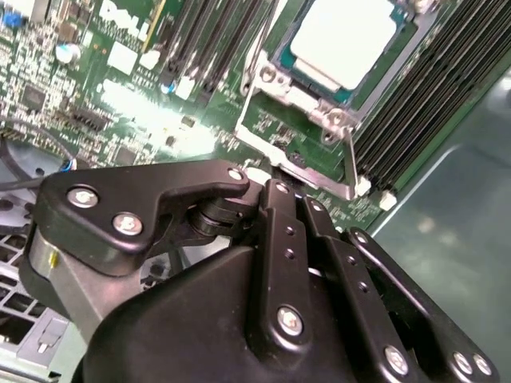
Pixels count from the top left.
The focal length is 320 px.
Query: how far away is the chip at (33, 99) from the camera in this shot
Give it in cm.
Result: 17.8
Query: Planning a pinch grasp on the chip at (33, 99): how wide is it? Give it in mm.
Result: 12
